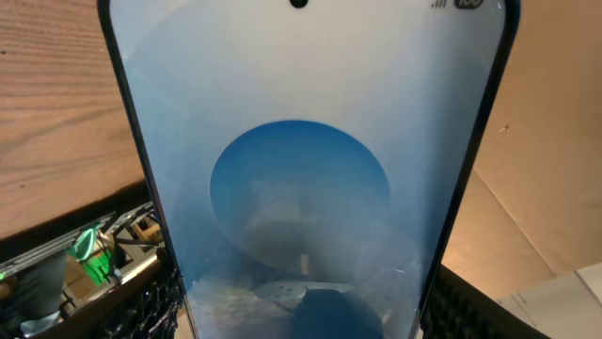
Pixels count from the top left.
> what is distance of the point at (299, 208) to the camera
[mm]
approximately 75 millimetres
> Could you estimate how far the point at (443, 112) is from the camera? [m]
approximately 0.062 metres
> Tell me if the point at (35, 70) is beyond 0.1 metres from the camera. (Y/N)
Y
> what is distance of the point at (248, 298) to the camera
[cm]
approximately 8.8 centimetres
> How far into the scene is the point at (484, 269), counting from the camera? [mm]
approximately 888 millimetres
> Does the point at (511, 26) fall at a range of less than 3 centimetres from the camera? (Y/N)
N
